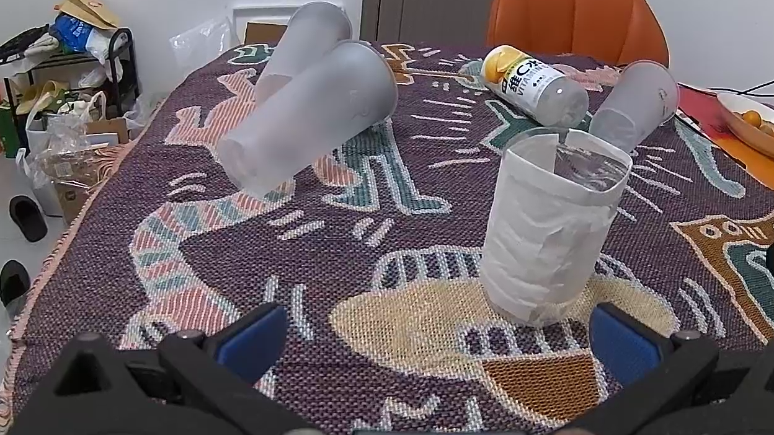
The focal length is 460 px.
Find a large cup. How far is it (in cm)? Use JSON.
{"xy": [343, 95], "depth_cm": 36.3}
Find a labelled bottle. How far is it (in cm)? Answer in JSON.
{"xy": [523, 80], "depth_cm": 49.0}
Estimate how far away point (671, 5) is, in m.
1.243
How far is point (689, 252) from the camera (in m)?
0.342
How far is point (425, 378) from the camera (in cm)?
22.6
